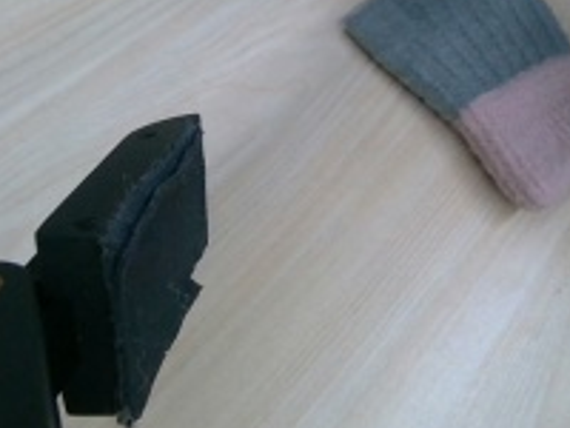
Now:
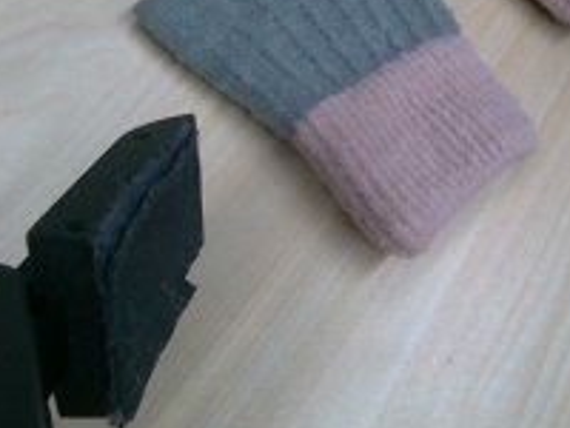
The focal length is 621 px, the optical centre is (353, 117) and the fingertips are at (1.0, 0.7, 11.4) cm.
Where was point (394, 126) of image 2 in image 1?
[527, 118]
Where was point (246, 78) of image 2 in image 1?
[424, 76]
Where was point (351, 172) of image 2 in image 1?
[500, 148]
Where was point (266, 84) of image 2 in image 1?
[439, 81]
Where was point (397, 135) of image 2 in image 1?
[530, 125]
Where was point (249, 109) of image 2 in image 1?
[424, 98]
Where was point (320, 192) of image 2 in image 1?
[471, 161]
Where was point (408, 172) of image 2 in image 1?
[539, 151]
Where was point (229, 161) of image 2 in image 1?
[408, 133]
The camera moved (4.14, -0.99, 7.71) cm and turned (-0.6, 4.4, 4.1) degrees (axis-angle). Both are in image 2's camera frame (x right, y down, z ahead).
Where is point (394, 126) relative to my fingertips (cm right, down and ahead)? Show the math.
Same point in image 1: (527, 118)
Lens distortion: small
Without the rotation = (527, 118) rotated by (0.6, -4.4, -4.1) degrees = (476, 101)
Disparity in x = 476 - 394 = 82 px
Pixels from centre = 476 - 353 = 123 px
Depth = (focal length * move right - pixels from centre * move ahead) / disparity = (621 * 4.14 - 123 * 7.71) / 82 = (2570.94 - 948.33) / 82 = 1622.61 / 82 = 19.8 cm
Right of the camera = (x - centre x) * depth / focal length = (394 - 353) * 19.8 / 621 = 1.3 cm
Down from the camera = (y - centre y) * depth / focal length = (126 - 117) * 19.8 / 621 = 0.3 cm
From the fingertips = (right, down, depth) - fingertips = (1.3, 0.3, 19.8) - (1.0, 0.7, 11.4) = (0.3, -0.4, 8.4) cm
Between the fingers? no
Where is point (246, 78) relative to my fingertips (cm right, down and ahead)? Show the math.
Same point in image 1: (424, 76)
Lens distortion: small
Without the rotation = (424, 76) rotated by (0.6, -4.4, -4.1) degrees = (373, 66)
Disparity in x = 373 - 246 = 127 px
Pixels from centre = 373 - 353 = 20 px
Depth = (focal length * move right - pixels from centre * move ahead) / disparity = (621 * 4.14 - 20 * 7.71) / 127 = (2570.94 - 154.2) / 127 = 2416.74 / 127 = 19.0 cm
Right of the camera = (x - centre x) * depth / focal length = (246 - 353) * 19.0 / 621 = -3.3 cm
Down from the camera = (y - centre y) * depth / focal length = (78 - 117) * 19.0 / 621 = -1.2 cm
From the fingertips = (right, down, depth) - fingertips = (-3.3, -1.2, 19.0) - (1.0, 0.7, 11.4) = (-4.3, -1.9, 7.6) cm
Between the fingers? no
